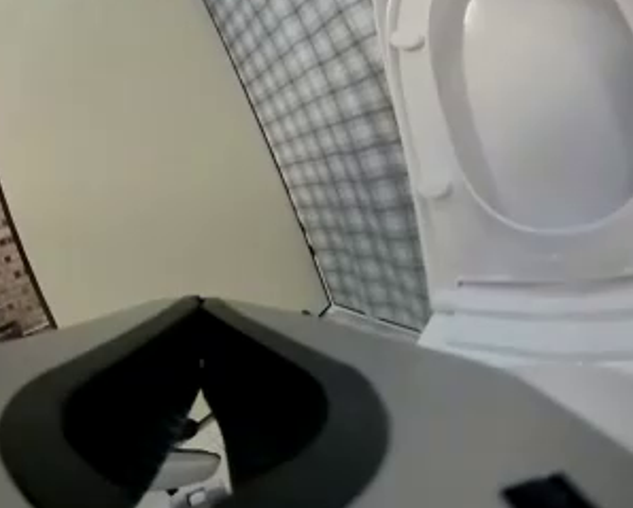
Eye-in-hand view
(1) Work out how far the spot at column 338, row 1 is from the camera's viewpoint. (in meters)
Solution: 0.604m.
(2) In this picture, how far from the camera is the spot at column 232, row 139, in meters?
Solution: 0.995m.
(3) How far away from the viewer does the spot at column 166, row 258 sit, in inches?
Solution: 33.8in.
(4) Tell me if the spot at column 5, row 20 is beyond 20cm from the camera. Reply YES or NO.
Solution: YES.
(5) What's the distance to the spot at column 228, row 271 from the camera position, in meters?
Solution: 1.013m.
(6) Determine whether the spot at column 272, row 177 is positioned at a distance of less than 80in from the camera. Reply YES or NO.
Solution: YES.
